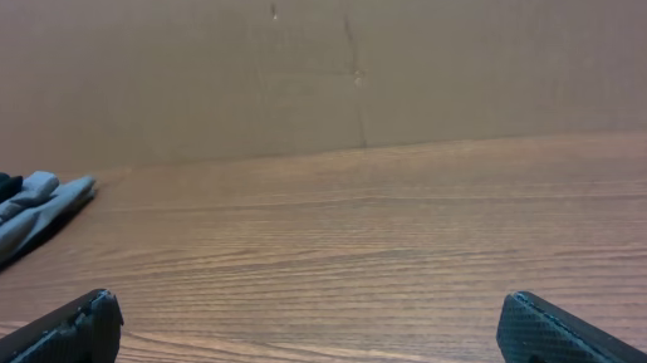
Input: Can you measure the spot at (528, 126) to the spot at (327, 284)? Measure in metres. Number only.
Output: 0.383
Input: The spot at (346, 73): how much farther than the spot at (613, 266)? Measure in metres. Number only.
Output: 0.247
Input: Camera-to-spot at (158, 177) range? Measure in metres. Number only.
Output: 0.690
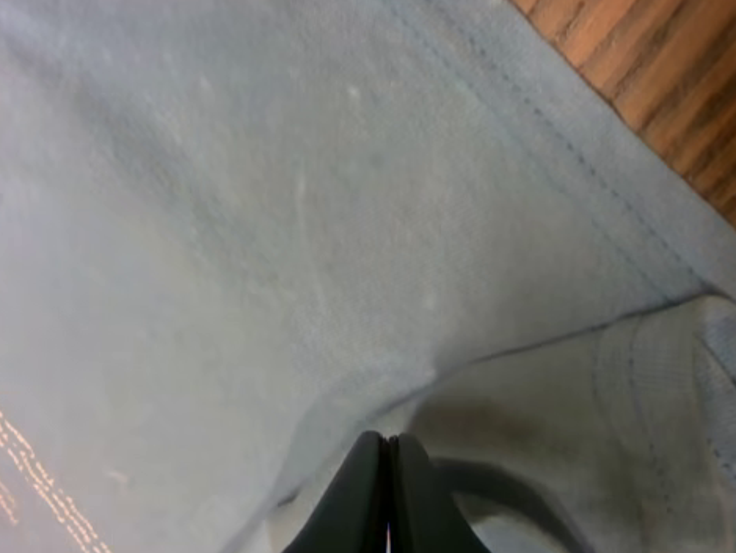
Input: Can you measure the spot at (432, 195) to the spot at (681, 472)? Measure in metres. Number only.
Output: 0.071
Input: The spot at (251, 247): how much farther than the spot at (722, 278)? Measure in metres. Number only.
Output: 0.047
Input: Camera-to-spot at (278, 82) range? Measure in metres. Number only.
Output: 0.113
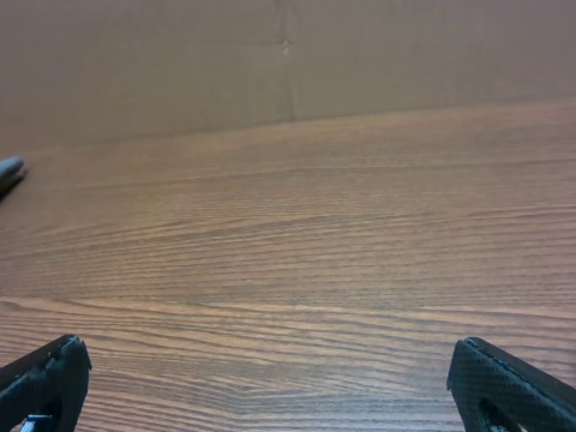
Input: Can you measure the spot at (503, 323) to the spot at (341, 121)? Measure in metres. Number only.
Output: 0.392
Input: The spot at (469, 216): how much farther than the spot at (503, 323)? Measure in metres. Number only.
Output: 0.097
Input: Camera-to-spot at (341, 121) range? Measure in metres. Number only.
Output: 0.596
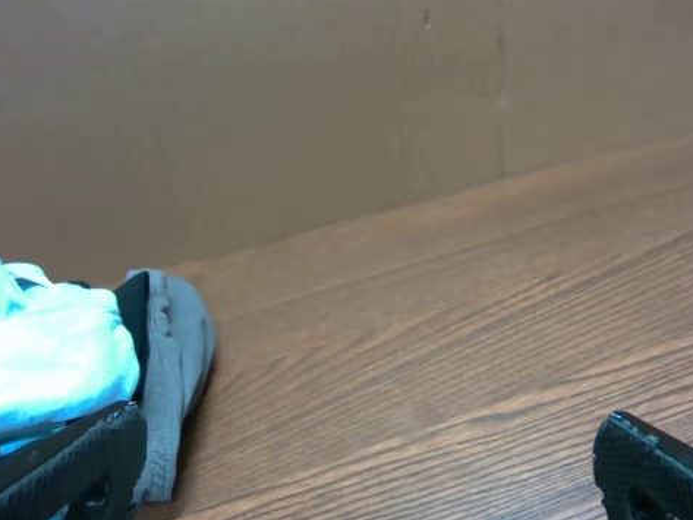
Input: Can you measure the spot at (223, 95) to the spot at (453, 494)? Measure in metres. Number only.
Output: 0.457
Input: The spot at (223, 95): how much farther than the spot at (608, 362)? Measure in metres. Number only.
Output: 0.204
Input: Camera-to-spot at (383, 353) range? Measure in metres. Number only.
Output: 0.388
